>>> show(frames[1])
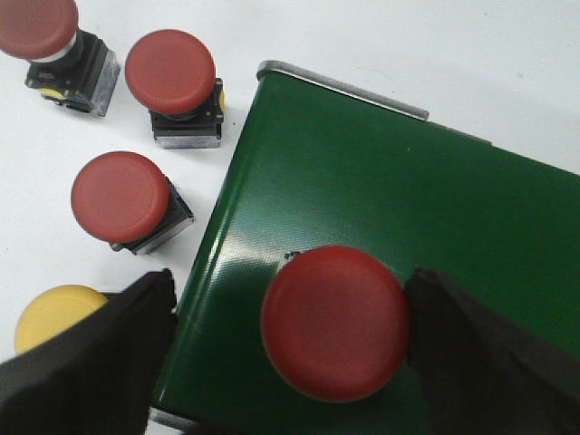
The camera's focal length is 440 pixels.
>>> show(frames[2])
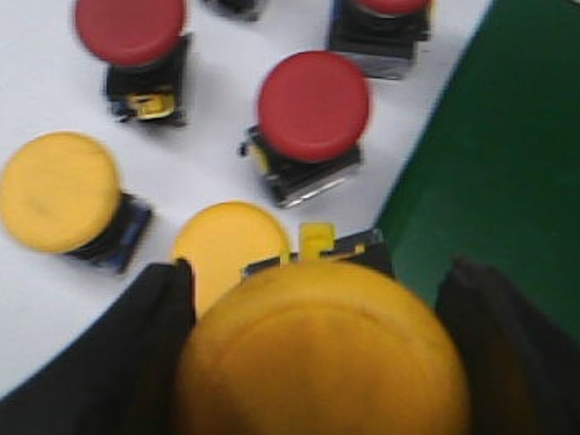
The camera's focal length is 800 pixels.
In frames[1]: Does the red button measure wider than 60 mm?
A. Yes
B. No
B
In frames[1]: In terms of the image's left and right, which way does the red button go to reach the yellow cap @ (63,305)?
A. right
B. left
B
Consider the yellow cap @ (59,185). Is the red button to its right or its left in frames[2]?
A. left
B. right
B
